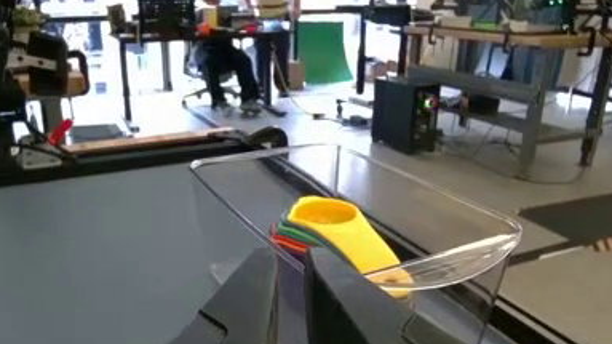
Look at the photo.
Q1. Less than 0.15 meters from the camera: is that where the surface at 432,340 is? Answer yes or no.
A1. Yes.

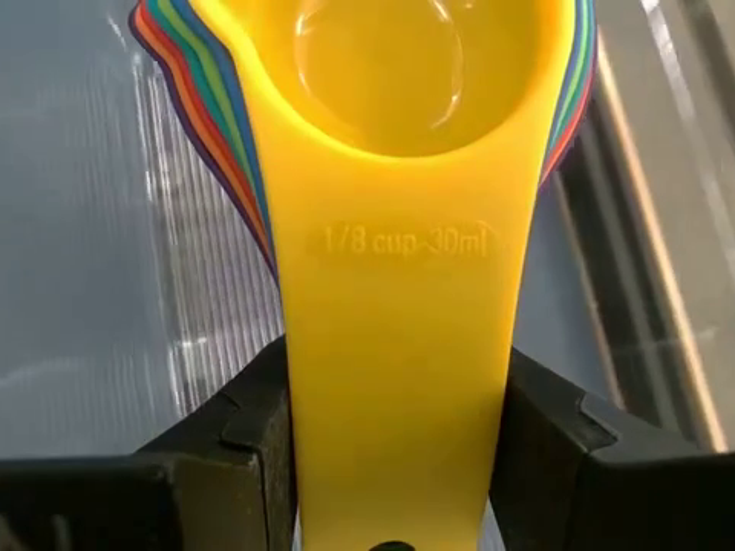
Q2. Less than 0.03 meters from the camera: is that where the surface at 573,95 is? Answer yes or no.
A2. No.

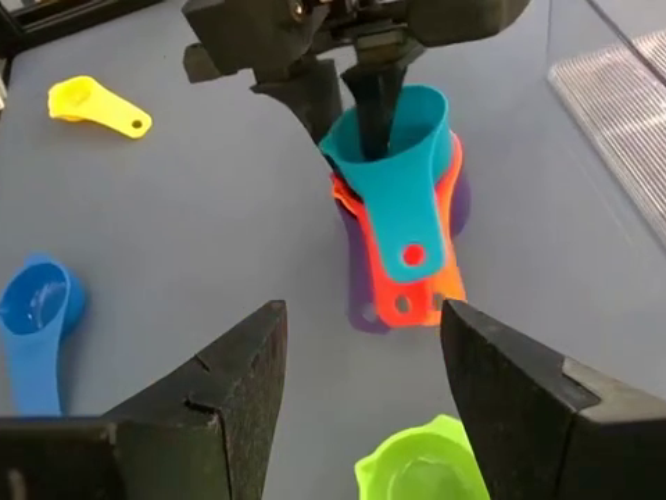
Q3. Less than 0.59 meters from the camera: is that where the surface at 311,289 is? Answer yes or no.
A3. Yes.

